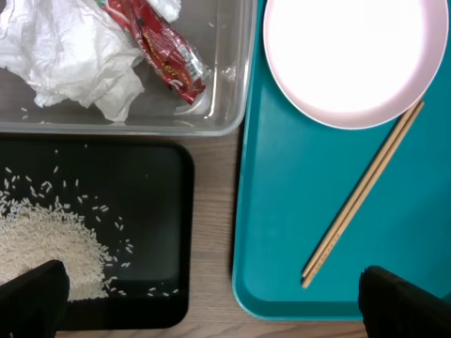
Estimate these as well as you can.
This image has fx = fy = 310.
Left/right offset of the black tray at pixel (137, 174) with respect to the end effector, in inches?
I'd say 3 in left.
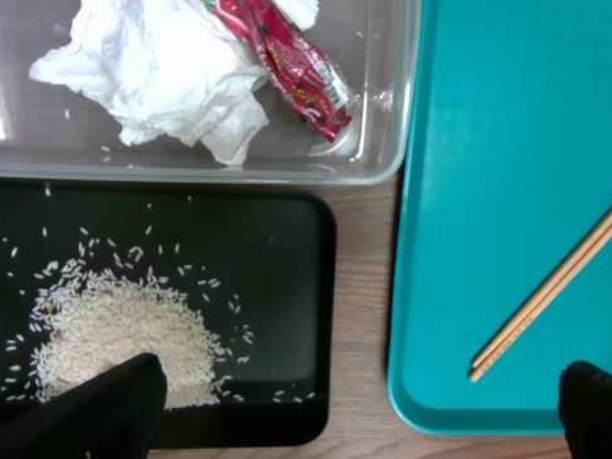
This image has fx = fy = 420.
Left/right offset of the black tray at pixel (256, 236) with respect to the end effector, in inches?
I'd say 3 in left.
